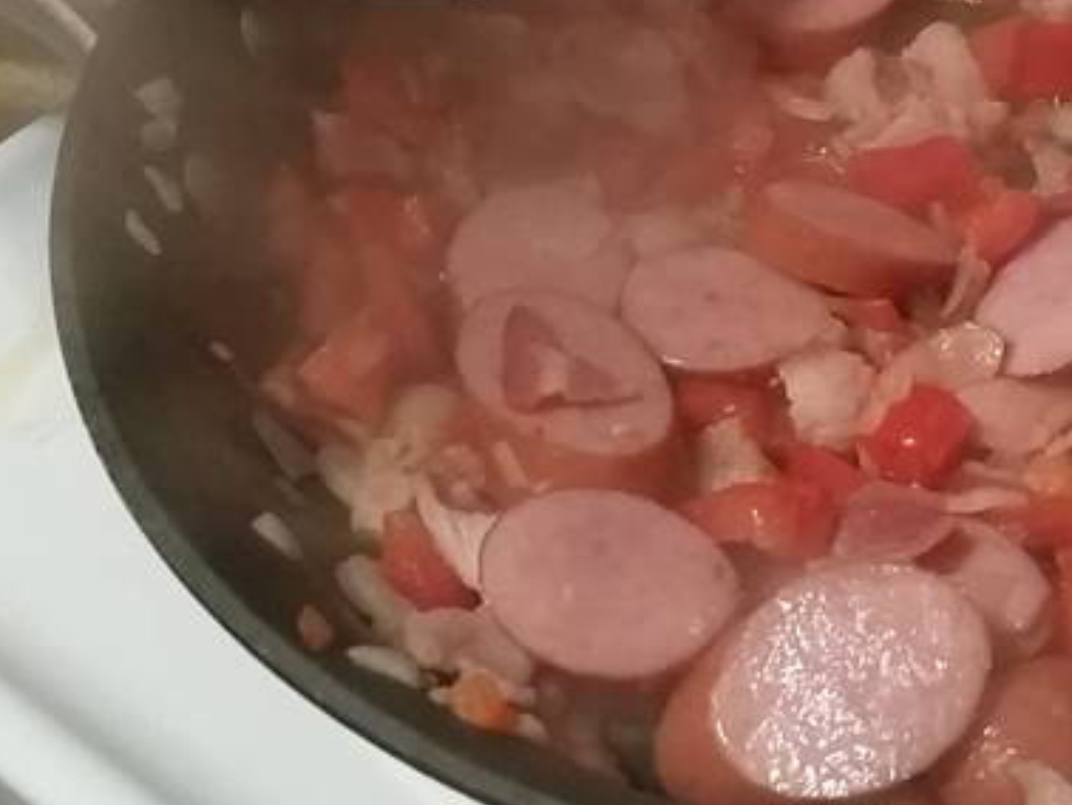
Operator: For this image, determine the depth of the sausage slice located at x=849, y=681. Use inches.
Robot: 19.4
Operator: Find the distance between the surface at x=197, y=304 and the camera. Use inches.
Robot: 20.9
Operator: What distance separates the surface at x=216, y=673 from the camera, in inches?
Robot: 20.0
